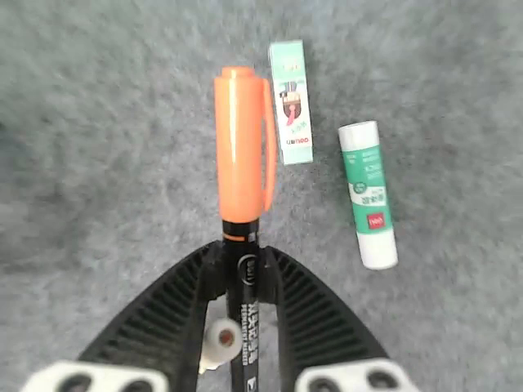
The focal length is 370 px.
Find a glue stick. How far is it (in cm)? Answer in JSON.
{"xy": [368, 194], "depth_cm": 19.7}
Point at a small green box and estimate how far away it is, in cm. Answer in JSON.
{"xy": [291, 102], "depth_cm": 18.6}
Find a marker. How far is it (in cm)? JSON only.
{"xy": [243, 155], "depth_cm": 11.2}
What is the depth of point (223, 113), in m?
0.108
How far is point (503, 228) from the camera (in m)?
0.230
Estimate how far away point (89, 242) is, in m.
0.201
